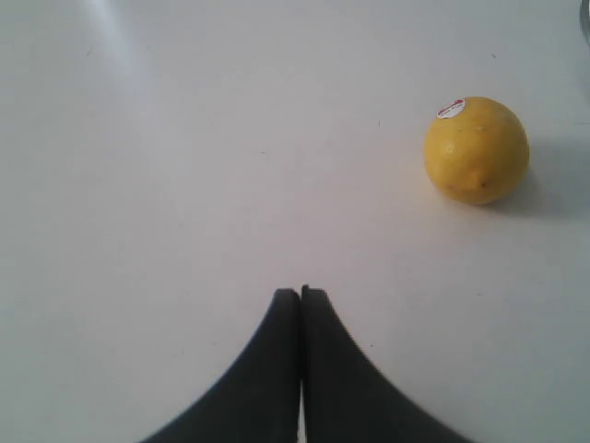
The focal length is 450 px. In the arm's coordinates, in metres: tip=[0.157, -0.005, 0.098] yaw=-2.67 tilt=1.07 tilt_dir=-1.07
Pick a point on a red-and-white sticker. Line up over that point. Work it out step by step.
Red-and-white sticker: at (454, 108)
Spot straight below the gripper: (311, 431)
Gap right in the image ≈ 0.086 m
Gap up in the image ≈ 0.150 m
Image right, in the arm's axes = (cos(yaw), sin(yaw)) = (cos(-2.67), sin(-2.67)) = (-0.891, -0.454)
Image up, in the arm's axes = (-sin(yaw), cos(yaw)) = (0.454, -0.891)
Move = gap right * image right + gap up * image up = 0.086 * (-0.891, -0.454) + 0.150 * (0.454, -0.891) = (-0.009, -0.173) m
New position = tip + move = (0.157, -0.005) + (-0.009, -0.173) = (0.148, -0.178) m
Length of the move = sqrt((-0.009)^2 + (-0.173)^2) = 0.173 m
Lined up to begin with (within 0.02 m)? 0.173 >= 0.02, so no
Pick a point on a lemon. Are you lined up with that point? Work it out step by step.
Lemon: at (476, 145)
Spot straight below the gripper: (311, 431)
Gap right in the image ≈ 0.090 m
Gap up in the image ≈ 0.120 m
Image right, in the arm's axes = (cos(yaw), sin(yaw)) = (cos(-2.67), sin(-2.67)) = (-0.891, -0.454)
Image up, in the arm's axes = (-sin(yaw), cos(yaw)) = (0.454, -0.891)
Move = gap right * image right + gap up * image up = 0.090 * (-0.891, -0.454) + 0.120 * (0.454, -0.891) = (-0.026, -0.148) m
New position = tip + move = (0.157, -0.005) + (-0.026, -0.148) = (0.131, -0.153) m
Length of the move = sqrt((-0.026)^2 + (-0.148)^2) = 0.150 m
Lined up (within 0.02 m)? 0.150 >= 0.02, so no
